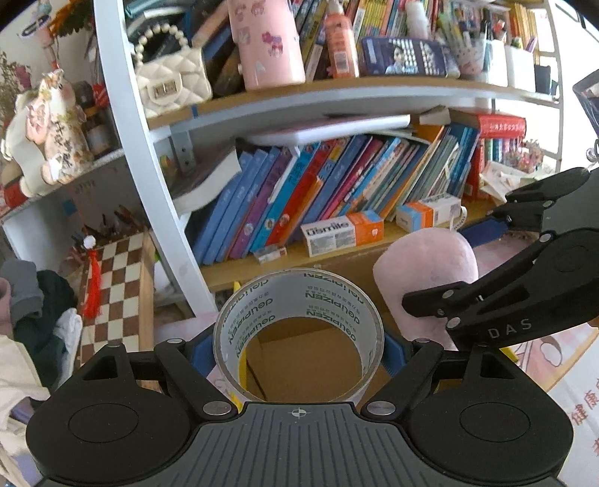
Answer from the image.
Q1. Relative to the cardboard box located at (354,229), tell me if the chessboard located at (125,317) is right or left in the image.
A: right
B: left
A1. B: left

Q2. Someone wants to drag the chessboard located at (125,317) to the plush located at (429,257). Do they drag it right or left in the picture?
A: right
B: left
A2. A: right

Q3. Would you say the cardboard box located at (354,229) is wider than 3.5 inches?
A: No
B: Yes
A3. A: No

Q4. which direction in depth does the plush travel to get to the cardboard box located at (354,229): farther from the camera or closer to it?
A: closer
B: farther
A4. B: farther

